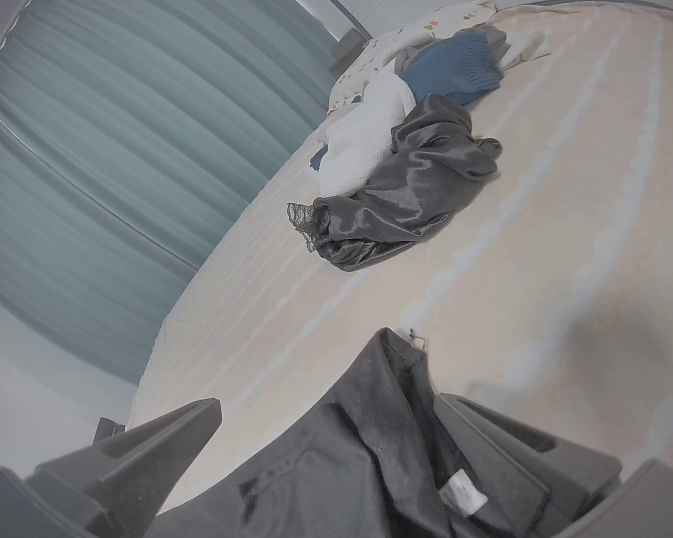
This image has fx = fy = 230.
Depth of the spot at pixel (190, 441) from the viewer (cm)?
6 cm
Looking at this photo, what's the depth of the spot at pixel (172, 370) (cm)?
53 cm
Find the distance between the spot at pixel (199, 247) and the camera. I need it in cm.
135 cm
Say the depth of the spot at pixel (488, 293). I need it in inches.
5 in
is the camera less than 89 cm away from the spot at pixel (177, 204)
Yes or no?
no
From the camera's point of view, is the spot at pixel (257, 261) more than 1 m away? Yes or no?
no
